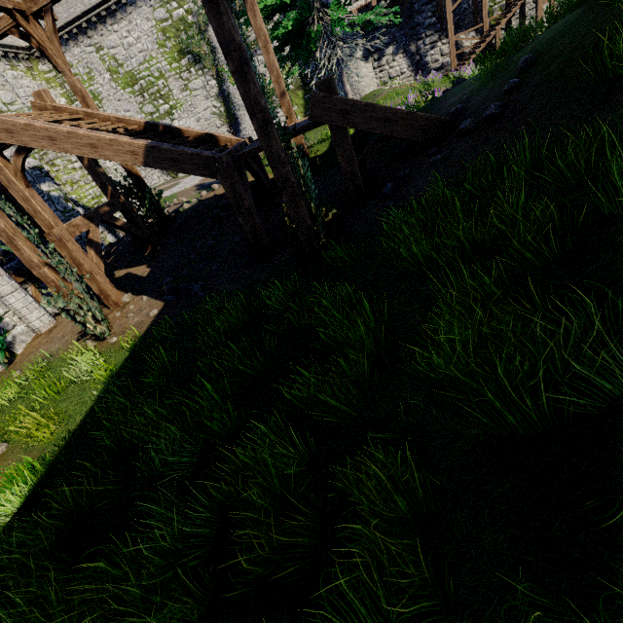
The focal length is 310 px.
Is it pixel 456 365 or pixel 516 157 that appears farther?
pixel 516 157

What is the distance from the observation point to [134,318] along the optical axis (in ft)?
27.3

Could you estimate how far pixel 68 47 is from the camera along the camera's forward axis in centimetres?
2661

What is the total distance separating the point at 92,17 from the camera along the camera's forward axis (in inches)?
993

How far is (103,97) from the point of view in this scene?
2864 cm

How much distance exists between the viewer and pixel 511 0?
22.4 meters

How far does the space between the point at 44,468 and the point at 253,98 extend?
6.58 m

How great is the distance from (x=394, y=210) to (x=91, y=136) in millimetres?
6770

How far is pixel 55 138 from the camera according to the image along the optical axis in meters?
6.88

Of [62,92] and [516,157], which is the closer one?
[516,157]

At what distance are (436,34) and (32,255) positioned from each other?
29885 millimetres

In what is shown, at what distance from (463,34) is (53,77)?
114 ft

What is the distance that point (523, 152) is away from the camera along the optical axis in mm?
4473

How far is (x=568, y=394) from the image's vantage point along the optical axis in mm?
2148

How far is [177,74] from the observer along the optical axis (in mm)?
27578

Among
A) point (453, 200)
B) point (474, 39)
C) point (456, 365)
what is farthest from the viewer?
point (474, 39)

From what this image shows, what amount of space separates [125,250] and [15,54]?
92.1 ft

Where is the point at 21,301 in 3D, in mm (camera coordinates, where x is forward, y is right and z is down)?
(9414, -8752, -309)

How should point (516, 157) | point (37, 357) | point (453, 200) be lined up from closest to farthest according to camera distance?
1. point (516, 157)
2. point (453, 200)
3. point (37, 357)

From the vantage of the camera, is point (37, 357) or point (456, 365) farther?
point (37, 357)

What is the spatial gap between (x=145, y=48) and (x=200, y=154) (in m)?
29.6

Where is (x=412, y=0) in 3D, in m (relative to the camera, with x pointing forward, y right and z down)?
(22.83, 7.38, -22.79)

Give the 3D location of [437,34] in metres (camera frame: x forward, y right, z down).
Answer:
(23.34, 9.45, -20.75)
